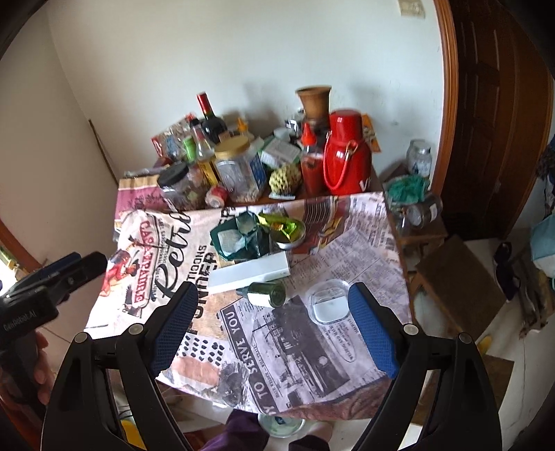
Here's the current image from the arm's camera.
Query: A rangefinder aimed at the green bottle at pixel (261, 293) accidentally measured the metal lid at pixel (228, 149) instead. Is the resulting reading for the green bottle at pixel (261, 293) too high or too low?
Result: too high
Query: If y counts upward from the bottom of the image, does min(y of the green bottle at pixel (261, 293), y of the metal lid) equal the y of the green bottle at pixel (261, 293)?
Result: yes
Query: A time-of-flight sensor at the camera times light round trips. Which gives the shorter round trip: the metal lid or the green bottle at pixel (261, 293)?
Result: the green bottle
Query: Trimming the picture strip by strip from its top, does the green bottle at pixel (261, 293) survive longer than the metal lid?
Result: yes
